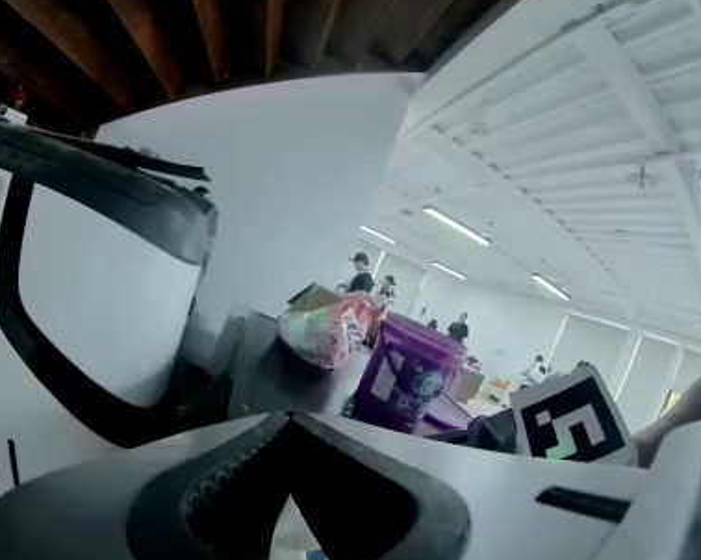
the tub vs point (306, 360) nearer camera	The tub.
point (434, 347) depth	0.467 m.
